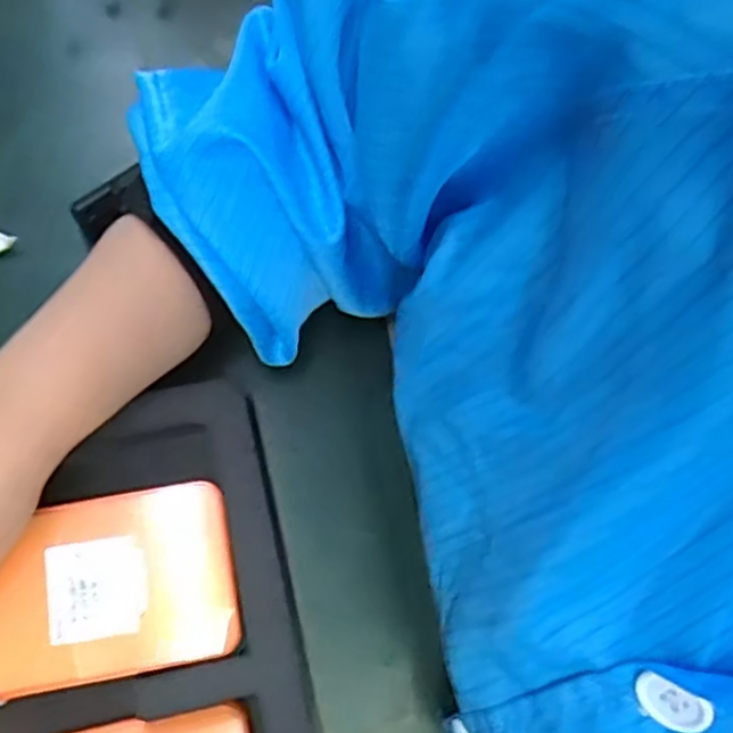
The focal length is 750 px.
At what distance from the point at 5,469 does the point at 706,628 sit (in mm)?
247

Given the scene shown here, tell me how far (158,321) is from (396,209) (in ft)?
0.35

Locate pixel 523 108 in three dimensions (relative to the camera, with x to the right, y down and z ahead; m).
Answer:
(0.046, -0.077, 0.224)

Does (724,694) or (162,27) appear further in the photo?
(162,27)

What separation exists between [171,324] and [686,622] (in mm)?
213

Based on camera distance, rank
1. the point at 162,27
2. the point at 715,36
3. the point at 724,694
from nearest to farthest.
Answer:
the point at 715,36
the point at 724,694
the point at 162,27

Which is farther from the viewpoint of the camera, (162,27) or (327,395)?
(162,27)

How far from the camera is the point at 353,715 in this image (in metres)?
0.37

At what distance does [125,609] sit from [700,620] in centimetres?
22.9

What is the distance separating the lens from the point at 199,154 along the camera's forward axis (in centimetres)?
28.2

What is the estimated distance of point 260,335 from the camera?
327 millimetres

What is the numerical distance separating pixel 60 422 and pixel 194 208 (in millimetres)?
100

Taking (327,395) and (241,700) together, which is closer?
(241,700)

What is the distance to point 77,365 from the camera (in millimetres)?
291

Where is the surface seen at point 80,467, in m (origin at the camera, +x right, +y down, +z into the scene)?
(-0.129, 0.045, 0.330)

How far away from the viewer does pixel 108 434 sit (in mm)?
333

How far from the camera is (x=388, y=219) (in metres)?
0.29

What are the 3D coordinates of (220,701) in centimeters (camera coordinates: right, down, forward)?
(-6.2, 14.0, 31.5)

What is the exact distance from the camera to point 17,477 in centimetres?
28.9

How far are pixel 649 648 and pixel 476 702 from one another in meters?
0.09

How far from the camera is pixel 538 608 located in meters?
0.24

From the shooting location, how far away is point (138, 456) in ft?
1.10

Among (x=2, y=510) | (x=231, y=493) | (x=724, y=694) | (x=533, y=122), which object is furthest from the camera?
(x=231, y=493)
